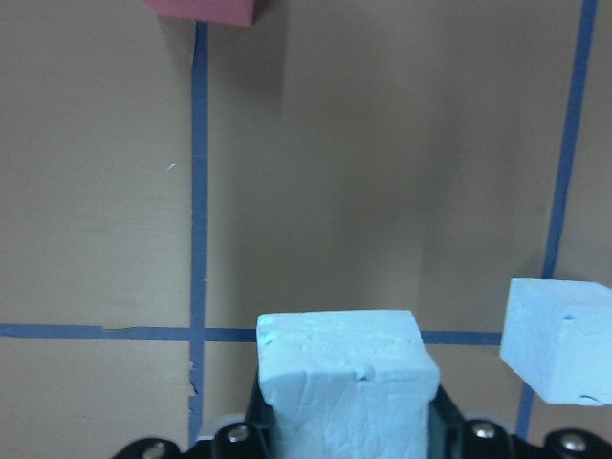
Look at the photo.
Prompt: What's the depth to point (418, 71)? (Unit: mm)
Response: 279mm.

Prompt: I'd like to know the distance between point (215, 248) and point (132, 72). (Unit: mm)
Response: 121mm.

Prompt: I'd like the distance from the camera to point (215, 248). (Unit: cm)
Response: 29.4cm.

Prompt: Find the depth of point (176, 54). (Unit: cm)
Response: 27.2cm.

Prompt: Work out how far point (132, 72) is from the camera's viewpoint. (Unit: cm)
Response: 27.3cm.

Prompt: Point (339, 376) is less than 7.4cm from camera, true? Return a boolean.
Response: False

